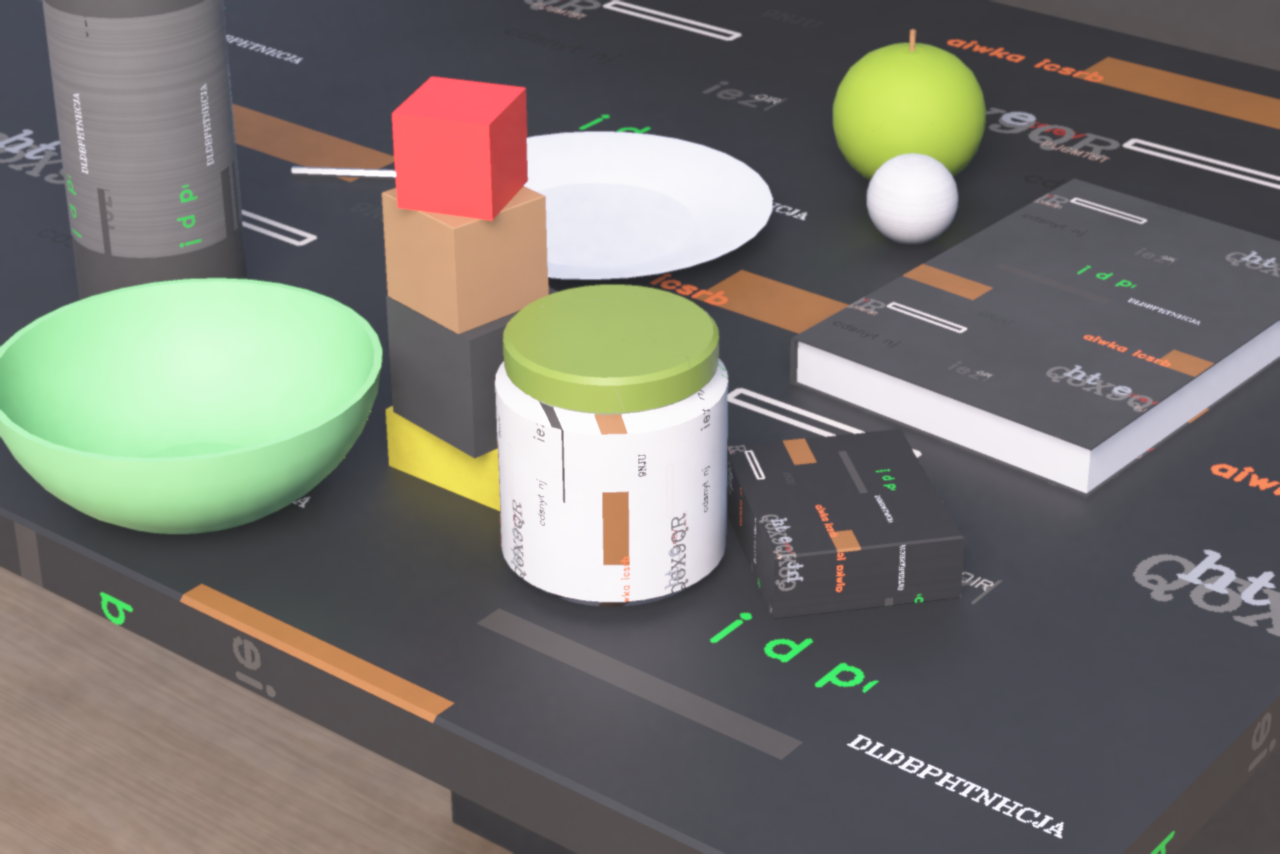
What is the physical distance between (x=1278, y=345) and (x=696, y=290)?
0.856ft

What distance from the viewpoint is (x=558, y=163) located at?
1.311 m

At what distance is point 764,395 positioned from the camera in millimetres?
1119

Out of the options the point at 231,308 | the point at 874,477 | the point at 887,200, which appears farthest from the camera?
the point at 887,200

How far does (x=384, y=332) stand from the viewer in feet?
3.848

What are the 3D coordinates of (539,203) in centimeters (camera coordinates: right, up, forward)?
(-3.8, 8.5, 100.3)

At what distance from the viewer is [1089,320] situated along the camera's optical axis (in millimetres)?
1128

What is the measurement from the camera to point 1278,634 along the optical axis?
95.6 centimetres

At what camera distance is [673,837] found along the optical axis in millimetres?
858

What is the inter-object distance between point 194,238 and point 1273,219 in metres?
0.515

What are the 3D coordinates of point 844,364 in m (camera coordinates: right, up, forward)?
(0.086, 0.026, 1.105)

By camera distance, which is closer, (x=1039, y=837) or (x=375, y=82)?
(x=1039, y=837)

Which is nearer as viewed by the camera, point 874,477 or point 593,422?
point 593,422

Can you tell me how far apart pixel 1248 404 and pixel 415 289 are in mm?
359

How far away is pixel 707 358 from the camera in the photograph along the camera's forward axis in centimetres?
94.6

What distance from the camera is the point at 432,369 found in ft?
3.352

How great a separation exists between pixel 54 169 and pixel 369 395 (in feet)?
1.293
